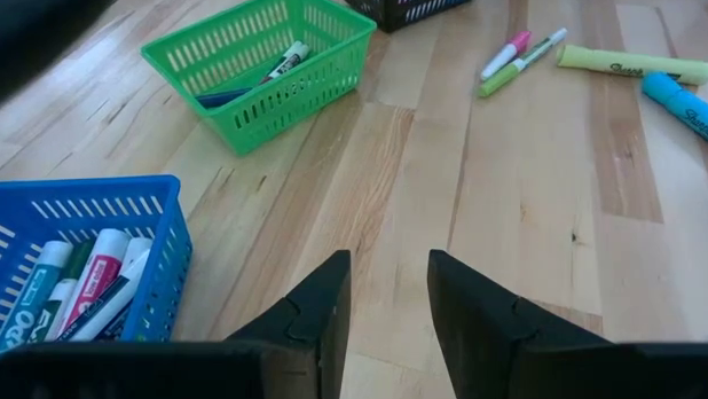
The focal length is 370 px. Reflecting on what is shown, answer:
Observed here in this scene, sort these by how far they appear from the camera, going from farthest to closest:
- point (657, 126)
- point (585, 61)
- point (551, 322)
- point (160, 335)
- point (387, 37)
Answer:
1. point (387, 37)
2. point (585, 61)
3. point (657, 126)
4. point (160, 335)
5. point (551, 322)

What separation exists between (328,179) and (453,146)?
9.9 cm

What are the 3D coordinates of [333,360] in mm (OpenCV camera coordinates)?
(-4, 33, 75)

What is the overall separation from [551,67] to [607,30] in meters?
0.095

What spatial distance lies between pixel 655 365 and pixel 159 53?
0.340 meters

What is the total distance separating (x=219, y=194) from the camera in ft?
0.881

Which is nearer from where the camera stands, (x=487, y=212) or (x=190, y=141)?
(x=487, y=212)

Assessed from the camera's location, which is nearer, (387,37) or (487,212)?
(487,212)

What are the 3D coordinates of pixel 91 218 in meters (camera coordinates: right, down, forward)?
(-0.156, 0.011, 0.220)

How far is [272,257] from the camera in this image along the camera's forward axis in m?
0.236

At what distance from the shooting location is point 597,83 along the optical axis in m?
0.321

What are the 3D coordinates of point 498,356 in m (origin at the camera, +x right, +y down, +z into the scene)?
(0.025, 0.027, 0.064)

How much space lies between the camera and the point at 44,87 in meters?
0.358

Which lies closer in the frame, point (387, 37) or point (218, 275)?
point (218, 275)

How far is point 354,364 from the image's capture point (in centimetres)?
19.5

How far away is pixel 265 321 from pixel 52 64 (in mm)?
467

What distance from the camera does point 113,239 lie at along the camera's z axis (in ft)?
0.723

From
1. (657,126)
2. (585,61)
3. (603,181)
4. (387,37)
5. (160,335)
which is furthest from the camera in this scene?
(387,37)

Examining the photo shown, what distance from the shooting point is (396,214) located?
251 mm

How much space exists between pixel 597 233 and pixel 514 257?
0.193ft

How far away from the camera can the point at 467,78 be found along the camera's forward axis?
0.334 metres

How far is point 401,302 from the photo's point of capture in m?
0.214

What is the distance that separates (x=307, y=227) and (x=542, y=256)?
0.150 m
